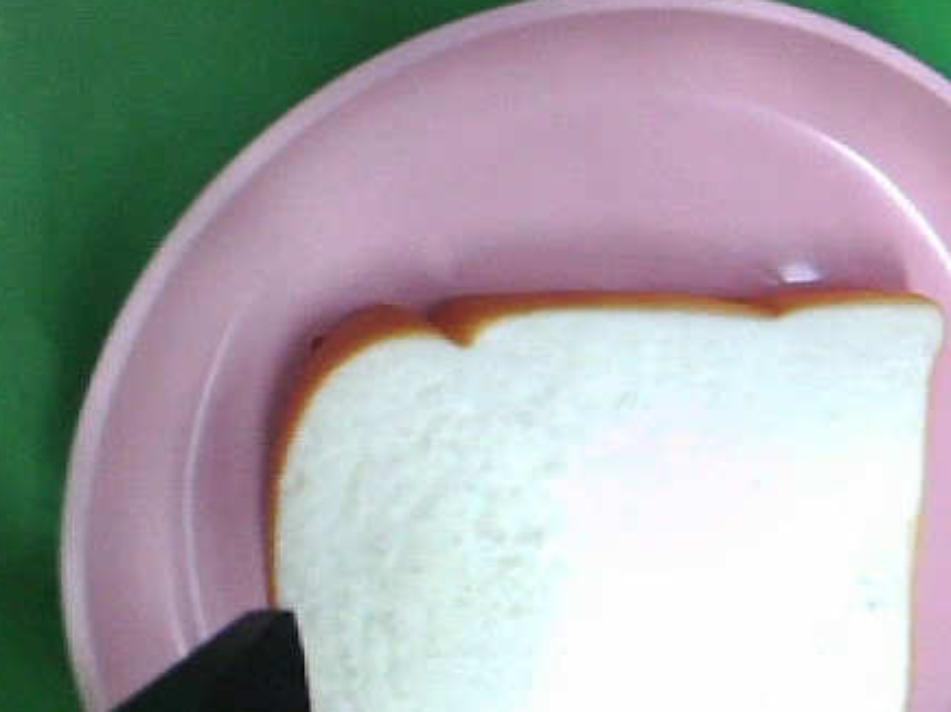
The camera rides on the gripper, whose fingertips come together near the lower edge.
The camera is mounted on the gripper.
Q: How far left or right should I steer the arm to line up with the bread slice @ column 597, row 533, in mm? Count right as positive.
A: -6
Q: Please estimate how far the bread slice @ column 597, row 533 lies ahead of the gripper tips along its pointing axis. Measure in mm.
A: 82
